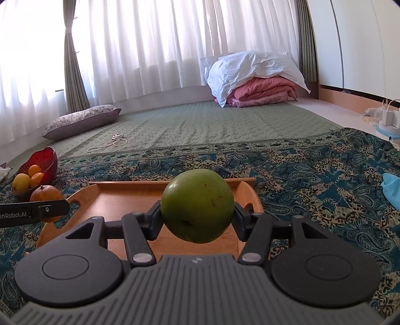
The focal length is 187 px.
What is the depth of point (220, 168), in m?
0.42
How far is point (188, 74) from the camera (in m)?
1.49
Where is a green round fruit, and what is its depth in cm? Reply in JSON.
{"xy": [197, 205], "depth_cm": 10.7}
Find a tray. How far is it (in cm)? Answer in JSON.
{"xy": [120, 200], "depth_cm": 35.2}
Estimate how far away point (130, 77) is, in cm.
151.1
